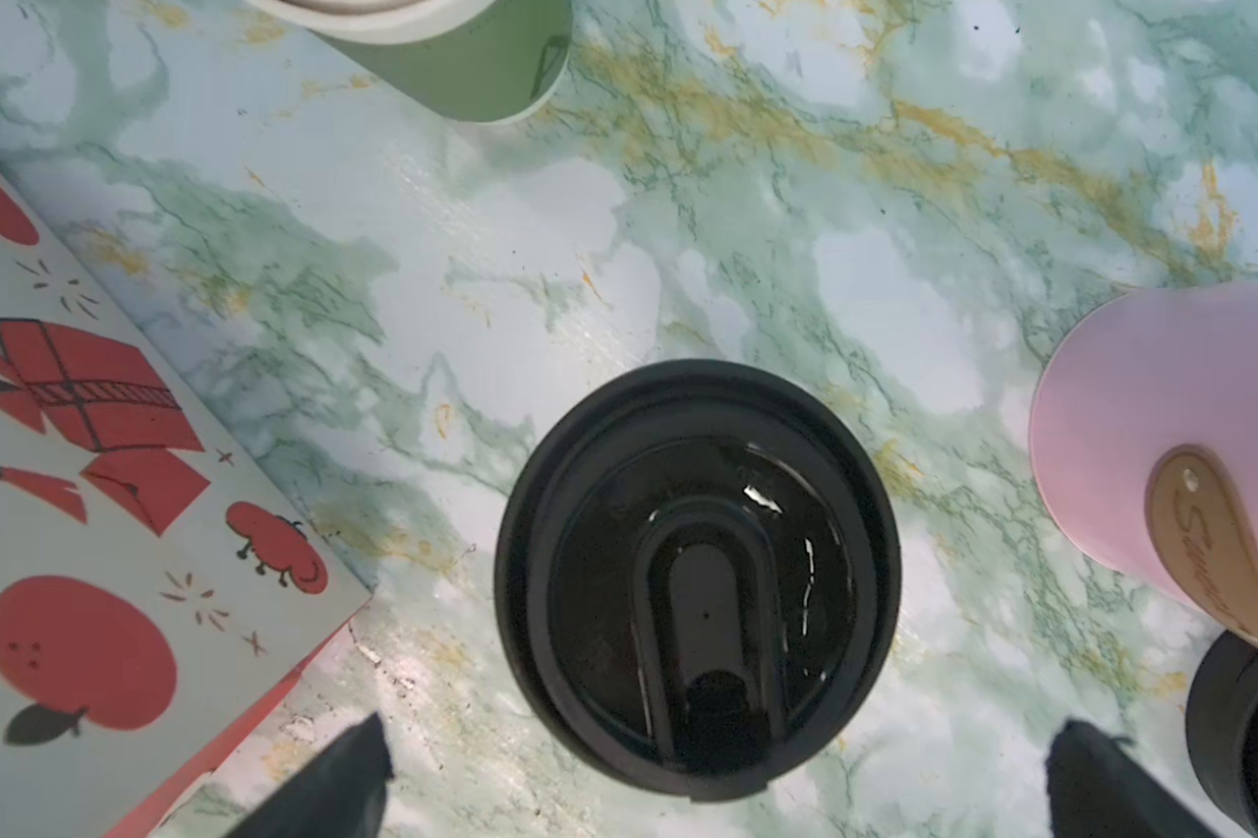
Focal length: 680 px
The black round lid at (696, 544): how wide?
Options: 16.0 centimetres | 8.3 centimetres
Answer: 8.3 centimetres
